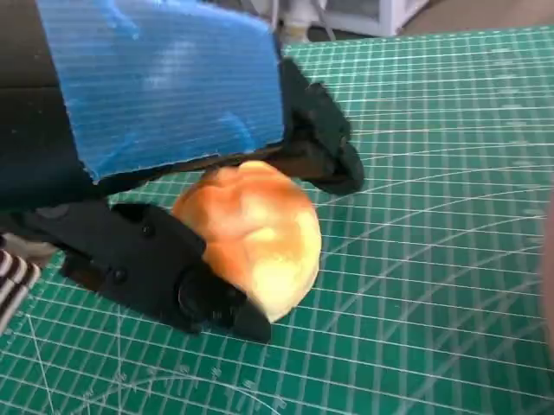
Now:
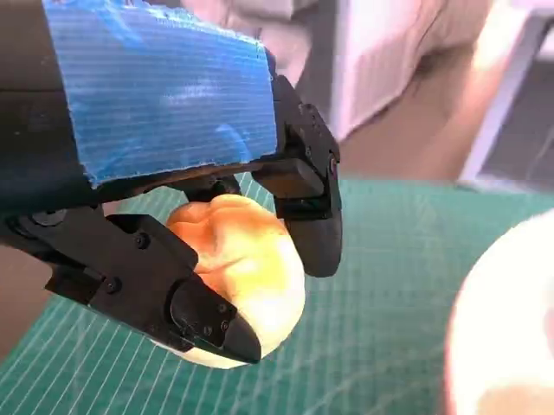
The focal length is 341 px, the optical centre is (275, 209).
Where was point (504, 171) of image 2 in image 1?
out of view
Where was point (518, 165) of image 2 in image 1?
out of view
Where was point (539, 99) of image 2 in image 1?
out of view
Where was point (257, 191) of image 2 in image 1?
hidden
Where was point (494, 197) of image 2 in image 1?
out of view
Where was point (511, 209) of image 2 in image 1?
out of view
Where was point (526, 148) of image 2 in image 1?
out of view
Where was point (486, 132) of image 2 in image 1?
out of view
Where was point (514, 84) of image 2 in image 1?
out of view
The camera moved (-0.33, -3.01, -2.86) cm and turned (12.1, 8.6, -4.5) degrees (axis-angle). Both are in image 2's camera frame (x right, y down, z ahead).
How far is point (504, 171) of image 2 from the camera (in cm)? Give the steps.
Same point in image 1: out of view, so can't triangulate
Depth ≈ 128.7 cm
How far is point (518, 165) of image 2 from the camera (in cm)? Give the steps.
Same point in image 1: out of view, so can't triangulate
Depth ≈ 124.5 cm
